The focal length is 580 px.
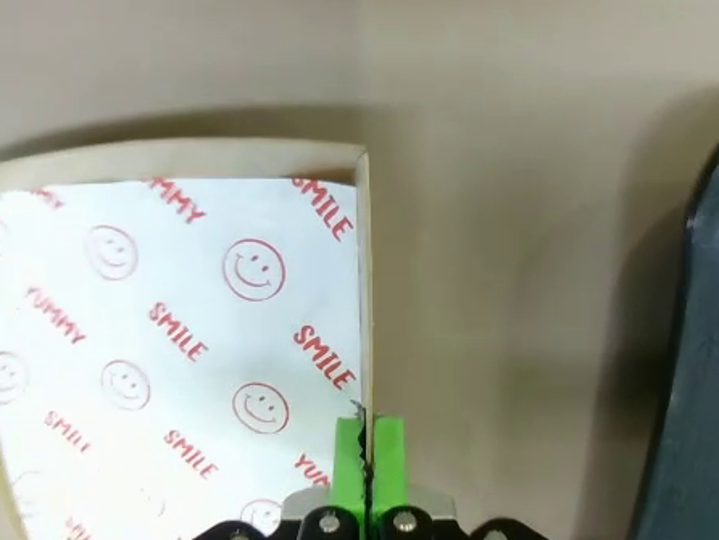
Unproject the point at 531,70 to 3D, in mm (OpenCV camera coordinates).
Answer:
(43, -50, 137)

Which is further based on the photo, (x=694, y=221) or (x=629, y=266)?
(x=629, y=266)

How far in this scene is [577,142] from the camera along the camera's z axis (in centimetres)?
14.1

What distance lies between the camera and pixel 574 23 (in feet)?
0.434

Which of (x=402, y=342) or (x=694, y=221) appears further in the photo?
(x=402, y=342)

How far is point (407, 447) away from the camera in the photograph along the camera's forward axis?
17.1 cm

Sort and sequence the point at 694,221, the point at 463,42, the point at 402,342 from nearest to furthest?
the point at 694,221 < the point at 463,42 < the point at 402,342

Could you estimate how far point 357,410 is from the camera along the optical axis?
0.164 meters

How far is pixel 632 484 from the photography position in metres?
0.169

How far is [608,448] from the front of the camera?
0.542 ft

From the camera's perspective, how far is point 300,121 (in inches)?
5.79

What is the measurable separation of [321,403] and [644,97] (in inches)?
4.84

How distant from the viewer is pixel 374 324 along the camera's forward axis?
0.527ft

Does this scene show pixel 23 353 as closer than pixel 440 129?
No

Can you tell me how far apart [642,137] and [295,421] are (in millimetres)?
126

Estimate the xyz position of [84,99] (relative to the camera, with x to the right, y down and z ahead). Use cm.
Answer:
(-7.8, -5.0, 15.0)

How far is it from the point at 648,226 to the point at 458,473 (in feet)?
0.306

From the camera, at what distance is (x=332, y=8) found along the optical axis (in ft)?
0.452

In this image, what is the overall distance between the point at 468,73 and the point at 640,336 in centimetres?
8.8

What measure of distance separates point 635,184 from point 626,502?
0.105 m

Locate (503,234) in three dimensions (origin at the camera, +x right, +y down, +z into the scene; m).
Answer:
(0.038, -0.009, 0.150)

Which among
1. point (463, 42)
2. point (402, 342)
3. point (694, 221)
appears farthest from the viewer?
point (402, 342)

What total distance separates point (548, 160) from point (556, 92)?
0.018 m
